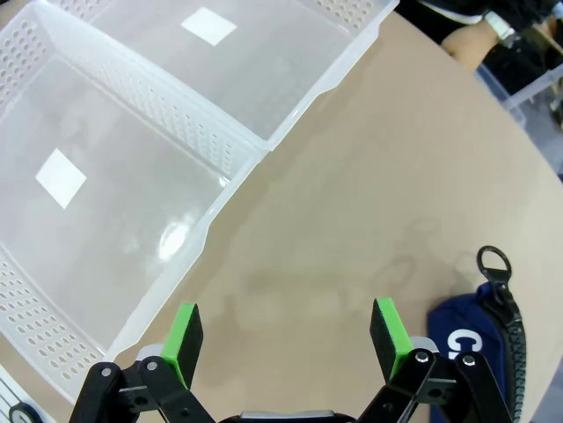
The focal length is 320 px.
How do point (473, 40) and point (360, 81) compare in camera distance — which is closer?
point (360, 81)

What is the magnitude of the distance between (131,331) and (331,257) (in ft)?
0.559

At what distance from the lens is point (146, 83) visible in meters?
0.211

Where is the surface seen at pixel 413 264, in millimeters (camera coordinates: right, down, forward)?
(124, 44, 282)

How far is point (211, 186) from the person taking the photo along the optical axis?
0.263 m

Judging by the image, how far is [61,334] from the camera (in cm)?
20.4

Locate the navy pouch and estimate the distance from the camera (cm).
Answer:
[486,328], 21.5 cm

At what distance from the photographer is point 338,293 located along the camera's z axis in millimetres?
267

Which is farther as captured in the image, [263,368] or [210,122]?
[263,368]

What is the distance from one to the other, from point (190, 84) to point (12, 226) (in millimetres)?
221

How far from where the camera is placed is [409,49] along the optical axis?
1.053 ft

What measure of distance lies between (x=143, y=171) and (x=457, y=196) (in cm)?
30.6

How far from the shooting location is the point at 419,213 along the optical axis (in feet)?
0.950

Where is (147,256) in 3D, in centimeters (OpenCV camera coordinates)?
(-11.0, 3.1, 24.6)

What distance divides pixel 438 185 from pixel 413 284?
10.3 cm

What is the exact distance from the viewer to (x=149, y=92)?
0.726ft

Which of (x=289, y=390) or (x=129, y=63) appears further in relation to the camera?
(x=289, y=390)

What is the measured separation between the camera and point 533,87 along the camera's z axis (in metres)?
1.184
